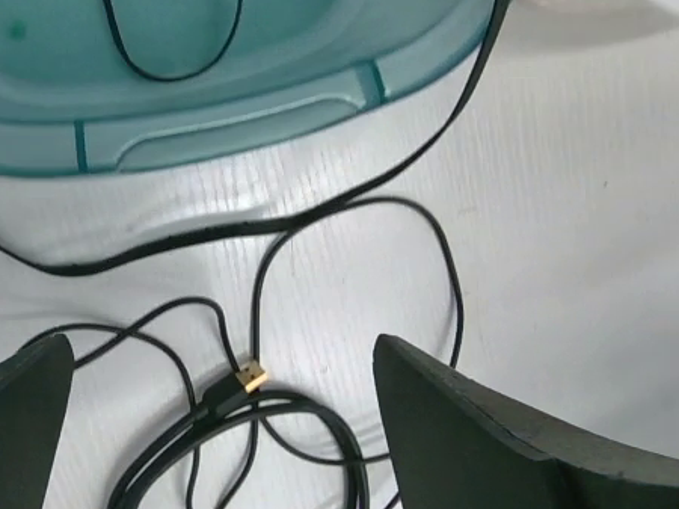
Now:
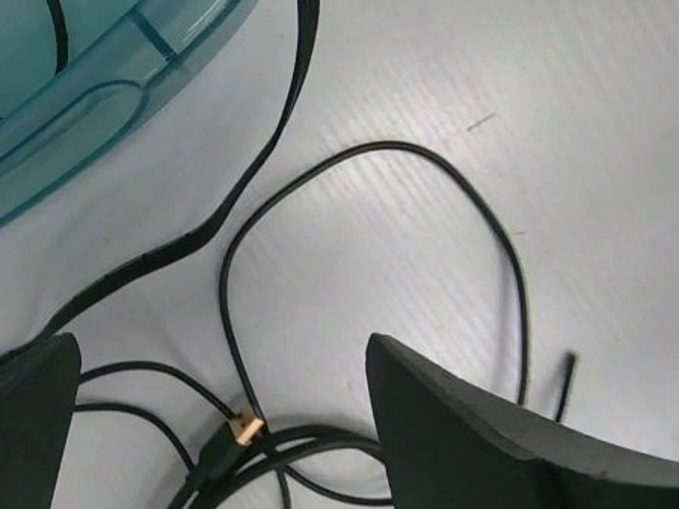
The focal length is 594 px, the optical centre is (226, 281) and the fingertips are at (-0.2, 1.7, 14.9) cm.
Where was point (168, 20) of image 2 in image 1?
[391, 74]
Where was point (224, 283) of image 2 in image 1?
[266, 263]
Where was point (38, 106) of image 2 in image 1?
[276, 95]
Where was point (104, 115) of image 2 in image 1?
[319, 118]
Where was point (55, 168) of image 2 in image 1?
[254, 137]
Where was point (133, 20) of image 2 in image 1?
[369, 66]
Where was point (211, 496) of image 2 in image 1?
[199, 432]
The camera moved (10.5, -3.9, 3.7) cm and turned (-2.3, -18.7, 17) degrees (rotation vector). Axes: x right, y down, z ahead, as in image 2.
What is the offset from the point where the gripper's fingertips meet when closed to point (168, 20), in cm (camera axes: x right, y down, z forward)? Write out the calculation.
Match in image 1: (391, 74)
Lens distortion: small
With the camera's turn undone = (391, 74) rotated by (2.3, 18.7, -17) degrees = (543, -62)
Parallax in x = 543 - 168 = 375 px
Pixels from centre = 543 - 226 = 317 px
Depth = (focal length * move right - pixels from centre * move ahead) / parallax = (594 * 10.5 - 317 * 3.7) / 375 = (6237 - 1172.9) / 375 = 5064.1 / 375 = 13.5 cm
Right of the camera = (x - centre x) * depth / focal length = (168 - 226) * 13.5 / 594 = -1.3 cm
Down from the camera = (y - centre y) * depth / focal length = (20 - 281) * 13.5 / 594 = -5.9 cm
From the fingertips = (right, down, depth) - fingertips = (-1.3, -5.9, 13.5) - (-0.2, 1.7, 14.9) = (-1.1, -7.6, -1.4) cm
Between the fingers? no
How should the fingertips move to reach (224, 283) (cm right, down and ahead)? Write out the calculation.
Match in image 1: (266, 263)
Lens distortion: small
With the camera's turn undone = (266, 263) rotated by (2.3, 18.7, -17) degrees = (458, 195)
Parallax in x = 458 - 224 = 234 px
Pixels from centre = 458 - 226 = 232 px
Depth = (focal length * move right - pixels from centre * move ahead) / parallax = (594 * 10.5 - 232 * 3.7) / 234 = (6237 - 858.4) / 234 = 5378.6 / 234 = 23.0 cm
Right of the camera = (x - centre x) * depth / focal length = (224 - 226) * 23.0 / 594 = -0.1 cm
Down from the camera = (y - centre y) * depth / focal length = (283 - 281) * 23.0 / 594 = 0.1 cm
From the fingertips = (right, down, depth) - fingertips = (-0.1, 0.1, 23.0) - (-0.2, 1.7, 14.9) = (0.1, -1.6, 8.1) cm
Between the fingers? no
